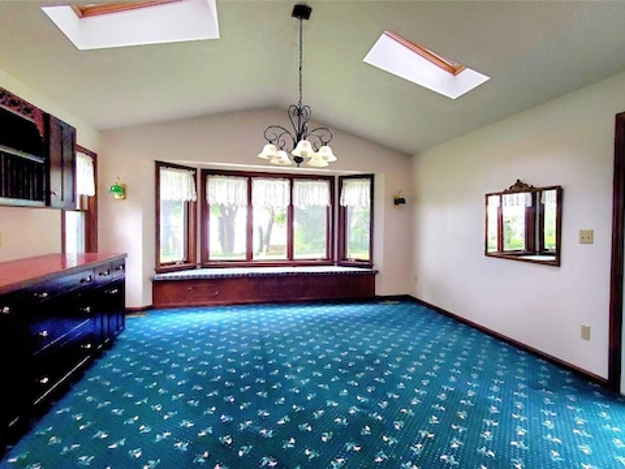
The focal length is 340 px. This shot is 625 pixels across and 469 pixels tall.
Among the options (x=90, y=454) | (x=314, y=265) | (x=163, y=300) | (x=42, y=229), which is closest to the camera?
(x=90, y=454)

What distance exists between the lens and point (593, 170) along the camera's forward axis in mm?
2599

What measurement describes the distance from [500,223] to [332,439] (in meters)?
2.82

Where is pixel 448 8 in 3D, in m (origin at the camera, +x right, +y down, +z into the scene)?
(0.90, -1.48, 2.19)

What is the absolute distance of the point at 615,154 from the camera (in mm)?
2417

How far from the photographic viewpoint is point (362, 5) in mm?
2405

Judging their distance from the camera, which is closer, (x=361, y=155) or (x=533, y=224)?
(x=533, y=224)

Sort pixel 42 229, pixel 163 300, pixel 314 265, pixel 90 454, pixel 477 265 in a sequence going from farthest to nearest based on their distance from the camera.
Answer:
1. pixel 314 265
2. pixel 163 300
3. pixel 477 265
4. pixel 42 229
5. pixel 90 454

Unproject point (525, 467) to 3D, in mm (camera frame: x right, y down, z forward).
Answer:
(1077, 1172, 1669)

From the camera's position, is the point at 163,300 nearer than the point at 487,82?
No

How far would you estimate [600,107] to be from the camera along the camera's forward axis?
2.52 m

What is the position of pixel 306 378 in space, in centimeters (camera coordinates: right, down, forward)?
(-4, 113, 268)

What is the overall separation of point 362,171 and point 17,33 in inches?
157

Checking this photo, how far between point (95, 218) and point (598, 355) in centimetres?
540

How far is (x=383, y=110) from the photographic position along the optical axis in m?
4.00

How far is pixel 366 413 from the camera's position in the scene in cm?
218

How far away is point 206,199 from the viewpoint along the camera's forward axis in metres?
5.26

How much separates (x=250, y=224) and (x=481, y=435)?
4289 millimetres

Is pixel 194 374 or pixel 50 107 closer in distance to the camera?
pixel 194 374

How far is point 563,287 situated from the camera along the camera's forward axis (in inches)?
112

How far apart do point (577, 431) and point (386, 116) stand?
138 inches

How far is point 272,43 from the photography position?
3.12m

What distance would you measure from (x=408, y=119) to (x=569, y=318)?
2.66m
